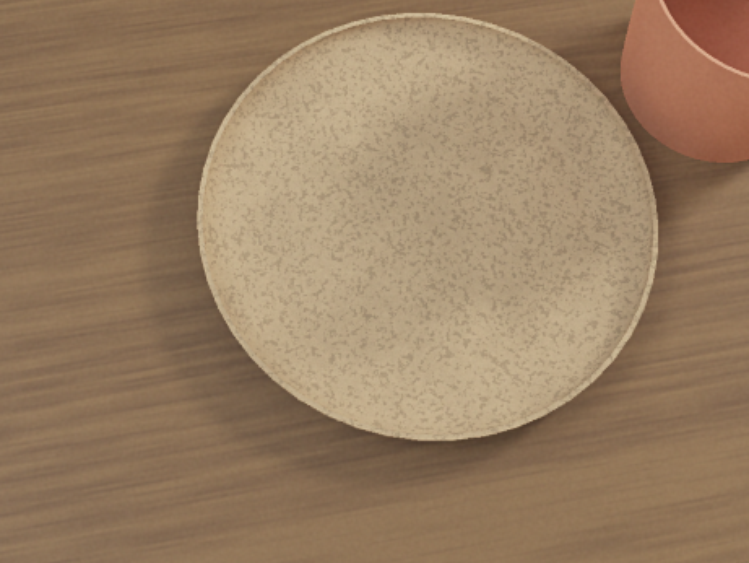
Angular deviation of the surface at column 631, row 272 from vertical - 63 degrees
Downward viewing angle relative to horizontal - 70 degrees
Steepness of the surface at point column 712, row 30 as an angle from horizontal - 0 degrees
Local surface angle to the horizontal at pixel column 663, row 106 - 84 degrees
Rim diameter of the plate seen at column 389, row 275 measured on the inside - 7 in
